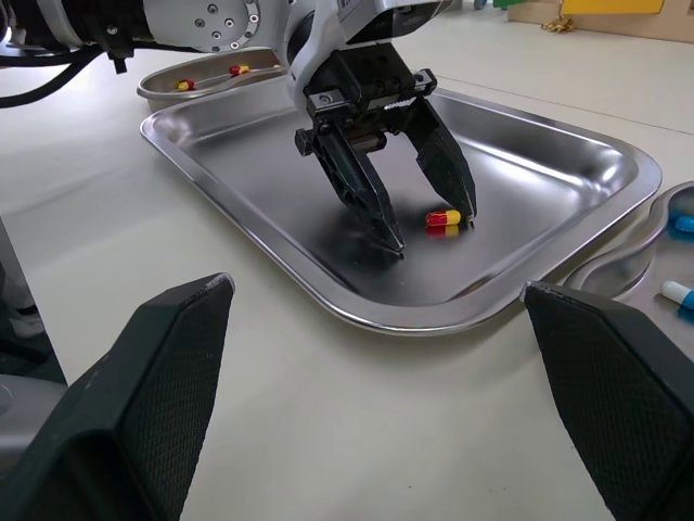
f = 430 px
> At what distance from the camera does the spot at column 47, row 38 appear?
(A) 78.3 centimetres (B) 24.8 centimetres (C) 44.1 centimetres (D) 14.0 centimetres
(B)
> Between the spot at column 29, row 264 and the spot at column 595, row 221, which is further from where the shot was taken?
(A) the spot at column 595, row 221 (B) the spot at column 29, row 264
(B)
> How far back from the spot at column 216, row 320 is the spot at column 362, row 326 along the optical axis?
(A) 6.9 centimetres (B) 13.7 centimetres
(A)
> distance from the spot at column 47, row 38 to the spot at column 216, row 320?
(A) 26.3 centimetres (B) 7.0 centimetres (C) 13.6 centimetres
(A)
